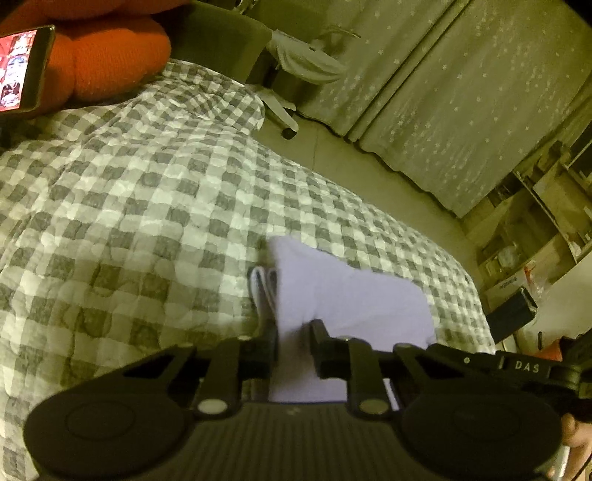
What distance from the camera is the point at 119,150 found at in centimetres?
19.8

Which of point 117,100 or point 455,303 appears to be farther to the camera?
point 455,303

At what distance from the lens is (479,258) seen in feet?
6.009

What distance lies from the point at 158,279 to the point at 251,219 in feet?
0.340

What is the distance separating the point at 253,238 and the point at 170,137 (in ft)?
0.523

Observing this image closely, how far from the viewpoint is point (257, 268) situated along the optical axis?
19.6cm

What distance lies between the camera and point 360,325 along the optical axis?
19.1cm

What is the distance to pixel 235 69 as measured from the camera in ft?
1.365

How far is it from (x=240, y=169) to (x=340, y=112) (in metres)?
1.625

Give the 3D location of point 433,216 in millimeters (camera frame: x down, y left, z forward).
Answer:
(-317, -1001, 1782)

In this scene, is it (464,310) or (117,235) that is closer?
(117,235)

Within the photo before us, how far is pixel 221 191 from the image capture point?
0.760 feet

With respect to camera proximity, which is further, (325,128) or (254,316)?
(325,128)

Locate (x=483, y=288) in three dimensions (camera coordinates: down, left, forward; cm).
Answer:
(18.7, -130.3, 155.9)

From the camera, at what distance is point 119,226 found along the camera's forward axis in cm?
16.5

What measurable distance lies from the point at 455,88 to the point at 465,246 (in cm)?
116.0

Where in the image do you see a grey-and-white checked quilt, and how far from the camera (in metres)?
[147, 229], 0.175 metres

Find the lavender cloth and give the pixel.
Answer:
[352,300]

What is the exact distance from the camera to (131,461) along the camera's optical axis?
37mm
